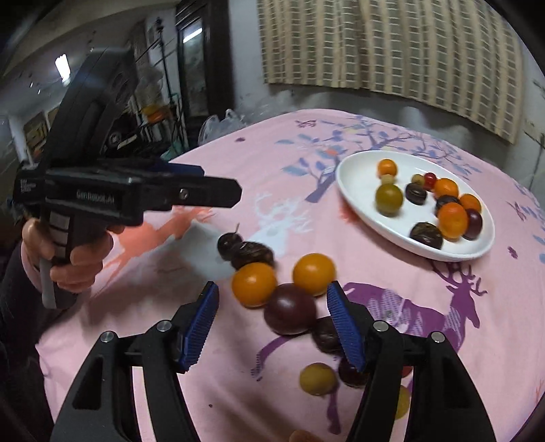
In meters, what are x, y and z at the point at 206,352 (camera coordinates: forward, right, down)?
(0.145, -0.055, 0.099)

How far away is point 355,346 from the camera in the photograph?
68 mm

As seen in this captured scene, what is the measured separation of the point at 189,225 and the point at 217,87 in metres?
1.480

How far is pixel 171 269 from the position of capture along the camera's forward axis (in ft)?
0.693

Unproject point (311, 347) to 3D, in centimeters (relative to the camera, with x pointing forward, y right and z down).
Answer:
(14.5, 2.9, 9.1)

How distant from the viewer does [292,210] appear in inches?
10.59

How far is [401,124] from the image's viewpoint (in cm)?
80.1

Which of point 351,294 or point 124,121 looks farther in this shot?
point 124,121

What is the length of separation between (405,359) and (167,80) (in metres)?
2.369

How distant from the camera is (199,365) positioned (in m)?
0.136

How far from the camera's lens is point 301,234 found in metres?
0.234

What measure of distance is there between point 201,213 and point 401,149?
0.434 meters

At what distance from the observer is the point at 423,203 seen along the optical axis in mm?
252

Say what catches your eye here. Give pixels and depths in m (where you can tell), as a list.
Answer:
- dark plum (290, 309): 0.137 m
- white oval plate (347, 190)

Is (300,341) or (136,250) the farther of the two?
(136,250)

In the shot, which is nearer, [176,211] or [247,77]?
[176,211]

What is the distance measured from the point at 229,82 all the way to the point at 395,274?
5.530 feet

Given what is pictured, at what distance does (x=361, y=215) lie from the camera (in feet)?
0.683
